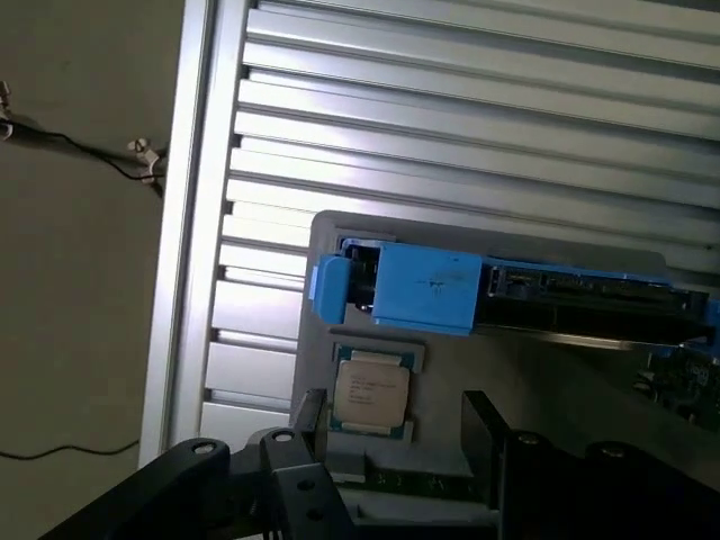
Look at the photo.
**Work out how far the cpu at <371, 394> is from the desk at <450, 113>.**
17.0 cm

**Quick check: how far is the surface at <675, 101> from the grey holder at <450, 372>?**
20.8 cm

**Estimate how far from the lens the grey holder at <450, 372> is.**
26.8 cm

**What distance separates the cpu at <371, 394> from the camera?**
25.3 cm

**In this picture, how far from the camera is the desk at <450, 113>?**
25.8 cm

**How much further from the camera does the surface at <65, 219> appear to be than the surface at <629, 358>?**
81.9 cm

